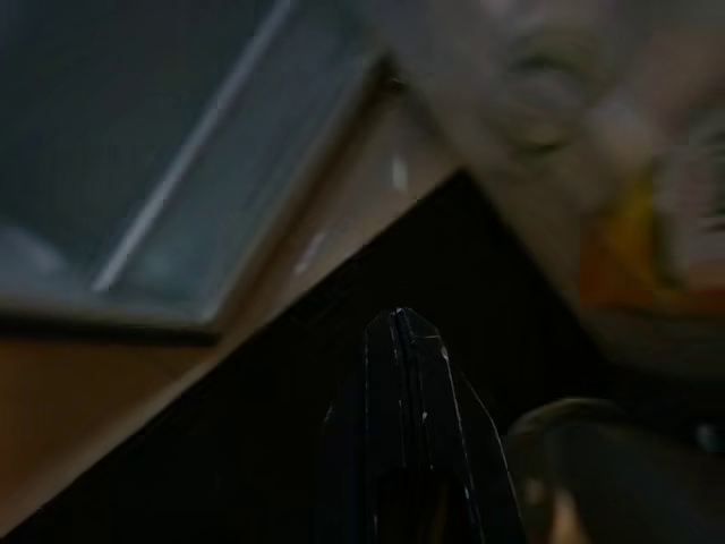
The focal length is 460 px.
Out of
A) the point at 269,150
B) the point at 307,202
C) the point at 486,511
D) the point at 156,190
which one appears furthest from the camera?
the point at 307,202

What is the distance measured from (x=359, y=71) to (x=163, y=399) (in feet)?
1.903

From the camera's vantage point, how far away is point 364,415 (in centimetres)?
7.5

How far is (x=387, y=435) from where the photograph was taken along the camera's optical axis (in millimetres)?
72

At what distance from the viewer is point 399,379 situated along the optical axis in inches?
3.11

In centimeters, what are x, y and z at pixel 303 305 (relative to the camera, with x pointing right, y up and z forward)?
(-9.3, -4.6, 69.4)

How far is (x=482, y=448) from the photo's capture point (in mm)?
68

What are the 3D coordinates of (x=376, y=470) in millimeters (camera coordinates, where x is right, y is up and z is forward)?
(2, -30, 69)

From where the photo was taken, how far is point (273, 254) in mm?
713

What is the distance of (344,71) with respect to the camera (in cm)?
61.6

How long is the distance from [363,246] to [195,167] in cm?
30.3

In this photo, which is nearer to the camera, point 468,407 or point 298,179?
point 468,407

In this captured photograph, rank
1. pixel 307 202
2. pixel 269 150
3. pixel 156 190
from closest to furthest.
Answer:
pixel 156 190 → pixel 269 150 → pixel 307 202

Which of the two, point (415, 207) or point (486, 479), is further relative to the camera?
point (415, 207)

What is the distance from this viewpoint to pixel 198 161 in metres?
0.450

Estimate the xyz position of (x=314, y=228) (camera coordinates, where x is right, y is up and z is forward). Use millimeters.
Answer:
(-78, 74, 713)

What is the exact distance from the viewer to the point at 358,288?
0.686m

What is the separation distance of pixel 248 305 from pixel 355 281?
0.561 feet

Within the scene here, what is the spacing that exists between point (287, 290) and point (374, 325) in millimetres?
623

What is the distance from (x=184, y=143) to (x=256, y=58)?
10.9cm

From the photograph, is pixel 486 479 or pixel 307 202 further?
pixel 307 202

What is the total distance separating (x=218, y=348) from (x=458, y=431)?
686mm

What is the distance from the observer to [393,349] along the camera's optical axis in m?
0.085
